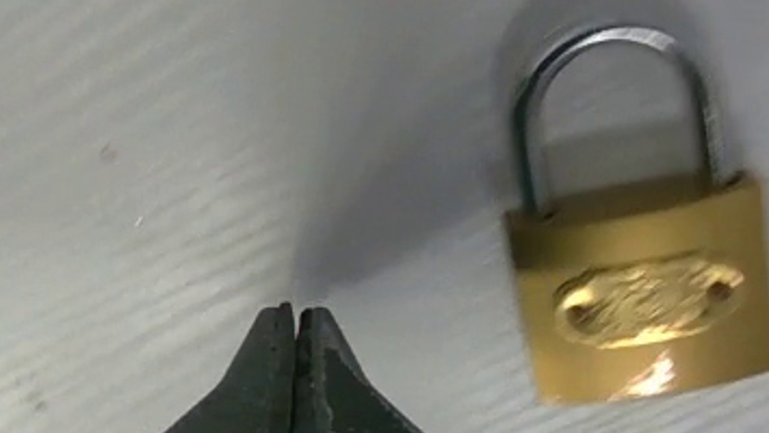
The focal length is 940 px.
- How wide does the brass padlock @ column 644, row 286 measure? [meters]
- I'd estimate 0.036 m.
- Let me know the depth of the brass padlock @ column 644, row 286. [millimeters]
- Approximately 138 mm.
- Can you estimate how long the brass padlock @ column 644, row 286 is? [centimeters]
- Around 5.7 cm, longest side.
